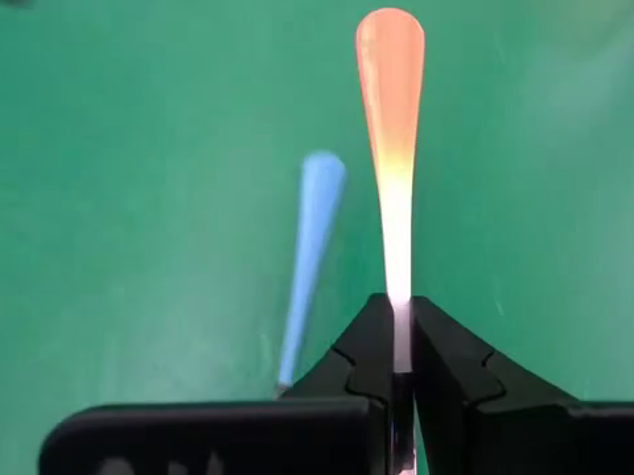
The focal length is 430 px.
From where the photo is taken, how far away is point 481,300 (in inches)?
6.48

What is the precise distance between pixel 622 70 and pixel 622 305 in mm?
138

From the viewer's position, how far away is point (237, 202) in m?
0.178

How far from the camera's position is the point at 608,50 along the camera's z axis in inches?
8.79

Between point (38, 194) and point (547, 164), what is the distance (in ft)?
0.711

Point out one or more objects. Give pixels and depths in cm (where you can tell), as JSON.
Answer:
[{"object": "light-blue-handled spoon", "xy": [307, 251], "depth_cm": 16.9}, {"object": "orange-handled spoon", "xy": [391, 145]}]

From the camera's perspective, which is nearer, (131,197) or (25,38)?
(131,197)

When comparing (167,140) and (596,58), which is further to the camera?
(596,58)

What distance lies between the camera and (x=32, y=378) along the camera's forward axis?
150mm

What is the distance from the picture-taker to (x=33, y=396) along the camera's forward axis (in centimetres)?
14.8

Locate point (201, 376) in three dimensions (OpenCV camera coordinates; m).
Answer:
(-0.039, 0.048, 0.151)

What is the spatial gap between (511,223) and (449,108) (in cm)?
6.4

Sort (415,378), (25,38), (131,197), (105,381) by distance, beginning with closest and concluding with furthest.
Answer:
(415,378) → (105,381) → (131,197) → (25,38)

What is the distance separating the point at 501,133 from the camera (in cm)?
19.7

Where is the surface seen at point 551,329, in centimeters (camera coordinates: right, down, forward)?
(9.3, 3.7, 16.1)

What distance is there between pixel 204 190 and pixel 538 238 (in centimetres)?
14.3

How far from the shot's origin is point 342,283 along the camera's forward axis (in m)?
0.166

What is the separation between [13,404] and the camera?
14.7 centimetres
